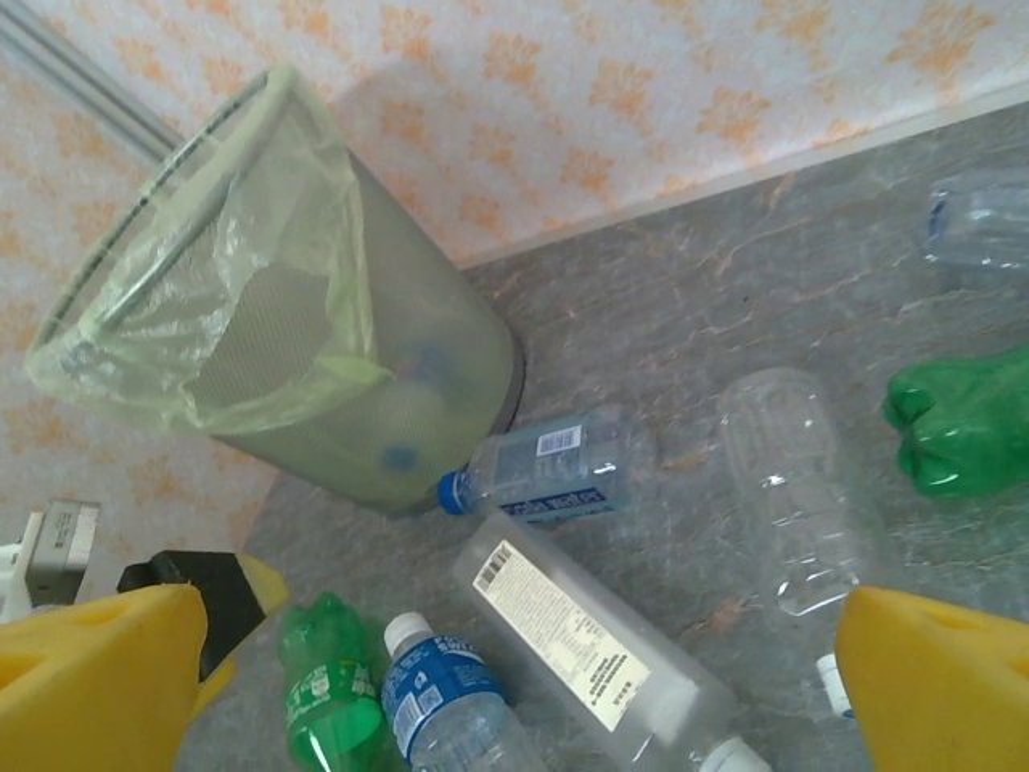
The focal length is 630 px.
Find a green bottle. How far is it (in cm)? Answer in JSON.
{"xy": [338, 732], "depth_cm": 39.8}
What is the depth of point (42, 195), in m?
0.64
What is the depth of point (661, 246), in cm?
53.4
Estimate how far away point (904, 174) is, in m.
0.42
